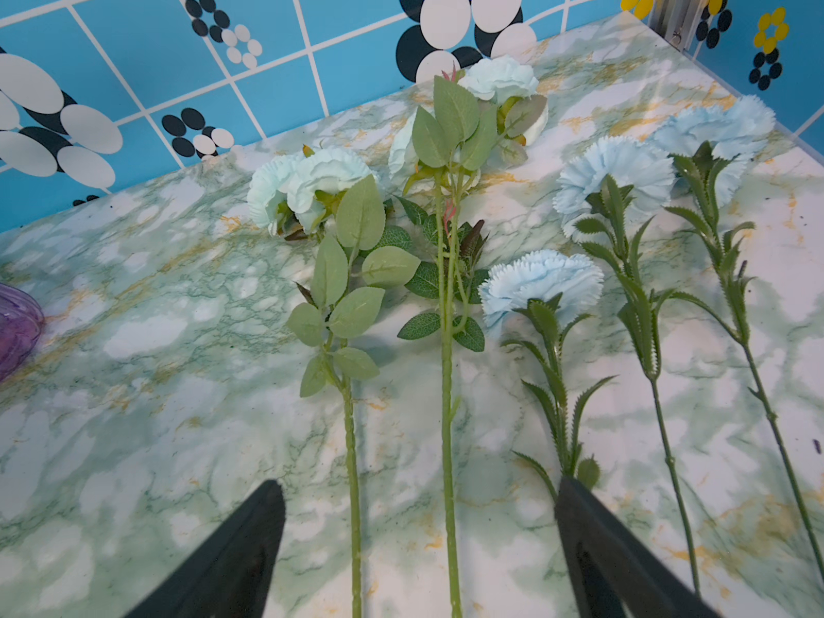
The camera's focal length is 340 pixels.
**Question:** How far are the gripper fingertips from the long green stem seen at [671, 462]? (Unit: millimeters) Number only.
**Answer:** 141

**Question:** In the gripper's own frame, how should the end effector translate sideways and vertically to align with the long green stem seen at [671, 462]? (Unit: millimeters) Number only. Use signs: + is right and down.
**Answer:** (+122, +48)

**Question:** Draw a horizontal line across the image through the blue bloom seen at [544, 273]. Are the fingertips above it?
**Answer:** no

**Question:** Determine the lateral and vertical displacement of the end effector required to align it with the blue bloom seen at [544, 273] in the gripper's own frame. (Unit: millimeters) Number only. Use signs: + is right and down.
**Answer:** (+73, -15)

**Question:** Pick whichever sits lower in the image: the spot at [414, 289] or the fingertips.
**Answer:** the fingertips

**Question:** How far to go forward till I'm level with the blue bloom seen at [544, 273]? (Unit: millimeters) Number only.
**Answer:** 118

